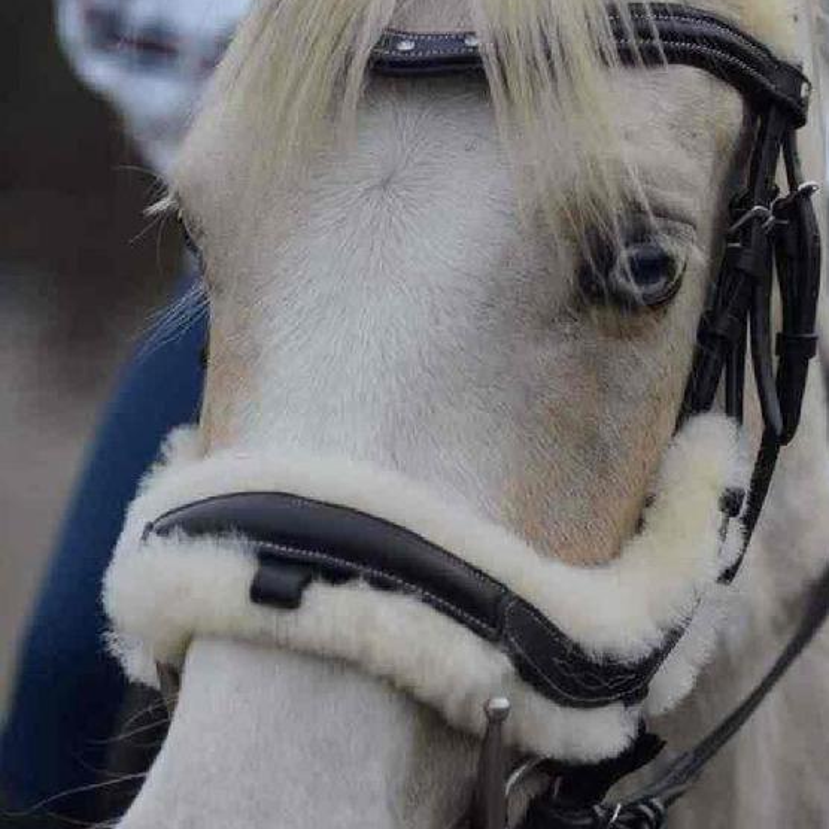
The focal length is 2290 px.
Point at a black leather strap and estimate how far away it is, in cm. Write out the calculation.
Location: (412, 573)
Edges: (184, 506), (649, 680)
Span in pixels = √((649 - 184)² + (680 - 506)²) = 496 px
True span ≈ 20.1 cm
Distance = focal length · true span / span in pixels = 2290 · 20.1 / 496 = 92.8 cm
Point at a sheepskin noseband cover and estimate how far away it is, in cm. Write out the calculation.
Location: (413, 628)
Edges: (109, 574), (717, 597)
Span in pixels = √((717 - 109)² + (597 - 574)²) = 608 px
True span ≈ 25.2 cm
Distance = focal length · true span / span in pixels = 2290 · 25.2 / 608 = 94.9 cm
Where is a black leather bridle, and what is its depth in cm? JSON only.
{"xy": [497, 609], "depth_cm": 93.3}
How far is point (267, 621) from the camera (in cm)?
91.0
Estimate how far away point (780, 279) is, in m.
1.08
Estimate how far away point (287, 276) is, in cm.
97.0
